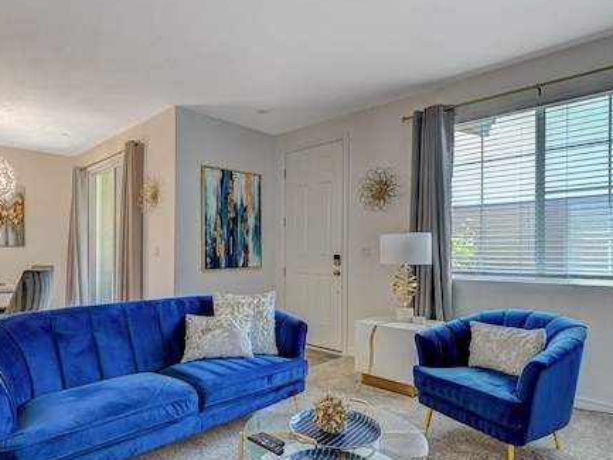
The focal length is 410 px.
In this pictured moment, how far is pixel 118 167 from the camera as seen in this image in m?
5.53

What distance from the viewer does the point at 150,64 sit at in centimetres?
335

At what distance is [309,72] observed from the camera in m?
3.67

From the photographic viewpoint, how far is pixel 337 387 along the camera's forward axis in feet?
11.9

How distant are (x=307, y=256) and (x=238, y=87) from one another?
219 centimetres

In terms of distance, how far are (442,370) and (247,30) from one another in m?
2.64

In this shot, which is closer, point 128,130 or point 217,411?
point 217,411

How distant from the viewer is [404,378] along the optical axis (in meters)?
3.49

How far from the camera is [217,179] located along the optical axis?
15.6ft

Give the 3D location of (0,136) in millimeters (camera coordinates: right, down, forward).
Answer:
(-4175, -1279, 5295)

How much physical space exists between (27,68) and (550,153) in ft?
14.3

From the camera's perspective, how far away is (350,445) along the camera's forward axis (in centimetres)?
175

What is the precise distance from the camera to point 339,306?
482cm

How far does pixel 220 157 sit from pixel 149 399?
3238 millimetres

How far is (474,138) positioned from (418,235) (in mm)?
1124

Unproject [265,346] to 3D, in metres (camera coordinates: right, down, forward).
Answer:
(-0.31, 0.86, 3.03)

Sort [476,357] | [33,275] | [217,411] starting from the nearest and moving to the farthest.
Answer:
[217,411] < [476,357] < [33,275]

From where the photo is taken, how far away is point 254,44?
10.2 feet

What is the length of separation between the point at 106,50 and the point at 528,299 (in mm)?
3894

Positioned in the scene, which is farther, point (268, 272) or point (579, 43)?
point (268, 272)

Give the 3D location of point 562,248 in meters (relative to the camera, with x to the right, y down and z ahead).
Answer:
(2.01, 0.15, 3.52)

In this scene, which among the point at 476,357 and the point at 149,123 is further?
the point at 149,123

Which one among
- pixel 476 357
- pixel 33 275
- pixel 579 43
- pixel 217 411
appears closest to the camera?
pixel 217 411
